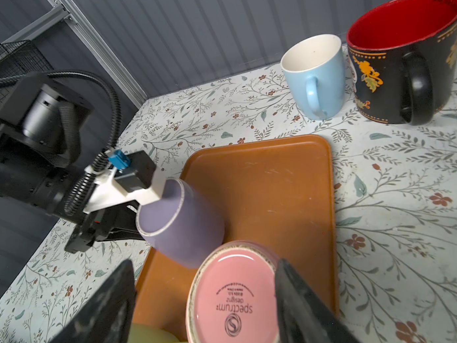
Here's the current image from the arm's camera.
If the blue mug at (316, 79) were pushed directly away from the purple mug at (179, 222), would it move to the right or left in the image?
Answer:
right
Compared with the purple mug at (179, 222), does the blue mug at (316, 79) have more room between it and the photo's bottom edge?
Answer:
yes
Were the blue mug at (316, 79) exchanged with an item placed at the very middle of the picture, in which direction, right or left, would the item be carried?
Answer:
right
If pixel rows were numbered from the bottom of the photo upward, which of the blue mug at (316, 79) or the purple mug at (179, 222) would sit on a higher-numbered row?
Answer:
the blue mug
